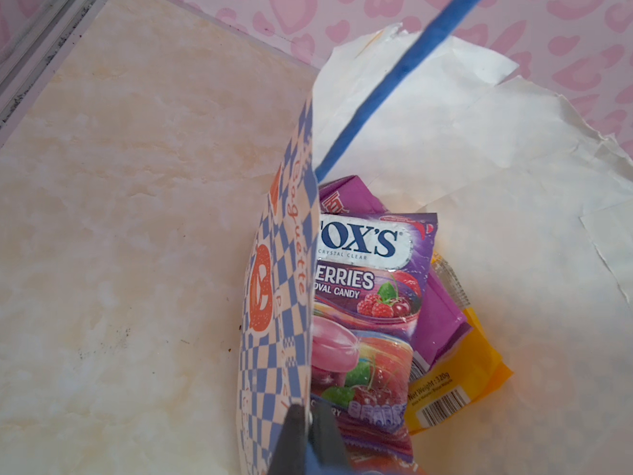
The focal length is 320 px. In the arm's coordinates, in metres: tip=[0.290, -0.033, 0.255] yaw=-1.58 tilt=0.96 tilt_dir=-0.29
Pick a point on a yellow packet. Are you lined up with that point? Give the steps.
Yellow packet: at (469, 373)
Spot straight below the gripper: (261, 416)
Gap right in the image ~ 0.197 m
Gap up in the image ~ 0.024 m
Image right, in the arm's axes = (cos(yaw), sin(yaw)) = (cos(-1.58), sin(-1.58)) = (-0.009, -1.000)
Image up, in the arm's axes = (-sin(yaw), cos(yaw)) = (1.000, -0.009)
Move = gap right * image right + gap up * image up = 0.197 * (-0.009, -1.000) + 0.024 * (1.000, -0.009) = (0.022, -0.197) m
Goal = tip + move = (0.290, -0.033) + (0.022, -0.197) = (0.312, -0.230) m
Distance to move = sqrt(0.022**2 + (-0.197)**2) = 0.198 m
Lined up (within 0.02 m)? 0.198 >= 0.02, so no
